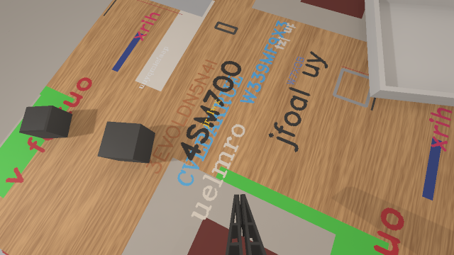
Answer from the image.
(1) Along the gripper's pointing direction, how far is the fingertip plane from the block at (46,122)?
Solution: approx. 9.2 centimeters
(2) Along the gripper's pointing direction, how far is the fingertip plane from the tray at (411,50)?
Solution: approx. 15.1 centimeters
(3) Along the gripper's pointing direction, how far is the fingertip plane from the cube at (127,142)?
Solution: approx. 6.4 centimeters
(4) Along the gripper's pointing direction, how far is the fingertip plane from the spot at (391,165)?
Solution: approx. 5.9 centimeters
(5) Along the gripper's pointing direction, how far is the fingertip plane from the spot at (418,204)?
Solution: approx. 3.1 centimeters
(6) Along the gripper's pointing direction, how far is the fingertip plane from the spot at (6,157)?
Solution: approx. 9.4 centimeters
